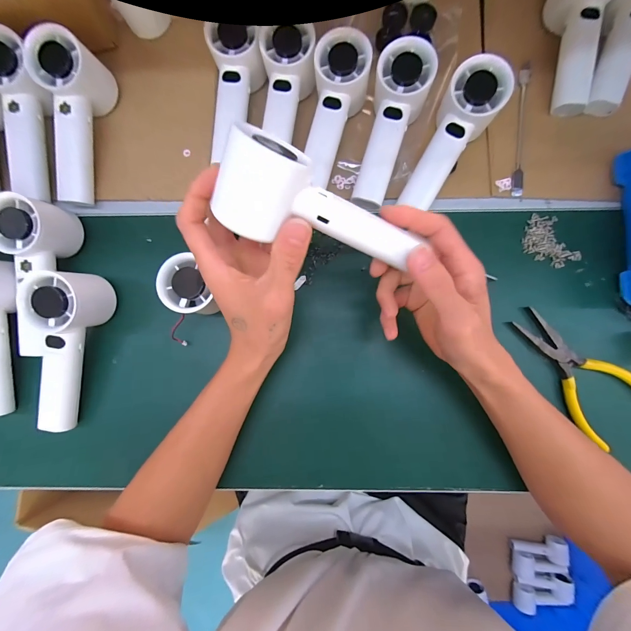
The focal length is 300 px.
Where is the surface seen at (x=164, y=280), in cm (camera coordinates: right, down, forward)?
(-14.3, -3.3, 28.0)

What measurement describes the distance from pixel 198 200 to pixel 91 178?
0.727 feet

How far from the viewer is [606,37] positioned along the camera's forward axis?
12.71 inches

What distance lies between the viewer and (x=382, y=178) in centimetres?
31.0

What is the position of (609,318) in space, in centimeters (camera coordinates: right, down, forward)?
(31.3, 0.3, 31.5)

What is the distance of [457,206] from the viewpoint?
325 millimetres

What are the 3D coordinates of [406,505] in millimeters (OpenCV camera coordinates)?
(144, 300, 466)

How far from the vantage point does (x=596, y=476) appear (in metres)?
0.236

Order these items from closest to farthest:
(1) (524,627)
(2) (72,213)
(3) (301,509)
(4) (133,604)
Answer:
(4) (133,604), (2) (72,213), (3) (301,509), (1) (524,627)

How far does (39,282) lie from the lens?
0.902 feet

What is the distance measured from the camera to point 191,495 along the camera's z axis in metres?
0.262

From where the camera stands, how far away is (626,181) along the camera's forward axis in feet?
1.004

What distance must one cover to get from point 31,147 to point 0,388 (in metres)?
0.257

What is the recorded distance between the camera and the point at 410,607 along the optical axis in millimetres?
249

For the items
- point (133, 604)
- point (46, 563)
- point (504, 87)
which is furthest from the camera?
point (504, 87)

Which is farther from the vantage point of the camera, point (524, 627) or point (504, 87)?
point (524, 627)

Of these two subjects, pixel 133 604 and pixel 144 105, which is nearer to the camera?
pixel 133 604

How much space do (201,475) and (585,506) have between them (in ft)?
1.056

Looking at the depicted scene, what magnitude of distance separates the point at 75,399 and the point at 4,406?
75 millimetres

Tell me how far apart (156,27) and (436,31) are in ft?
1.095

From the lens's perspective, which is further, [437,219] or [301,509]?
[301,509]

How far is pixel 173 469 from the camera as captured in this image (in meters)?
0.250

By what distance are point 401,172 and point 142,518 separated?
41.1 centimetres
